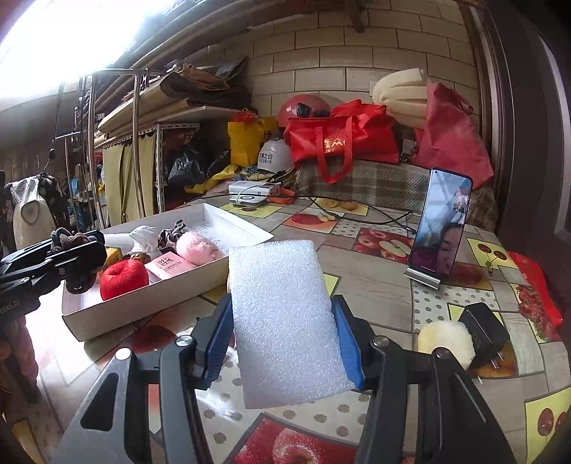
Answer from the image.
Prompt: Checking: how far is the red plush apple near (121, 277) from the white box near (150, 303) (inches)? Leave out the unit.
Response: 1.7

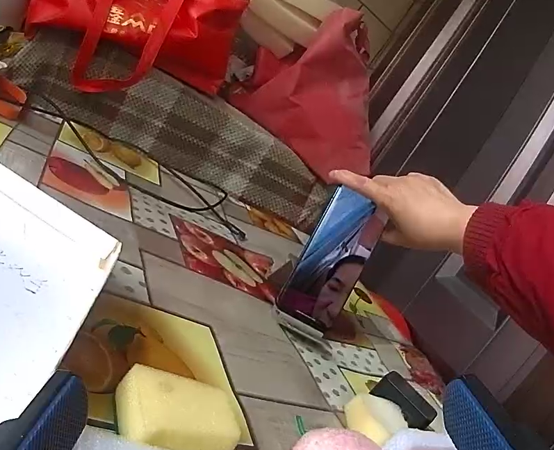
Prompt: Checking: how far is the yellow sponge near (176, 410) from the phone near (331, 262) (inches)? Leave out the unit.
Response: 11.4

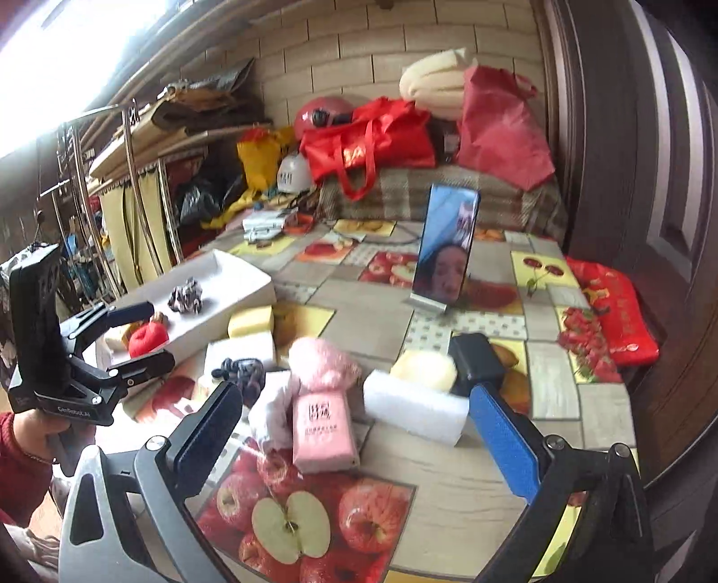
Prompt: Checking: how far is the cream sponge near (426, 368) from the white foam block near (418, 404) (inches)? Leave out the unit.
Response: 2.5

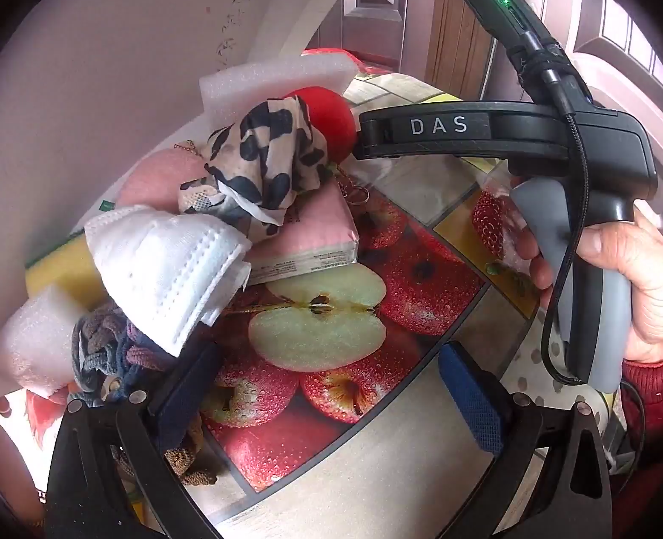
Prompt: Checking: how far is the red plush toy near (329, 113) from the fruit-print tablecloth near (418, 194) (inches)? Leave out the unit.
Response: 3.2

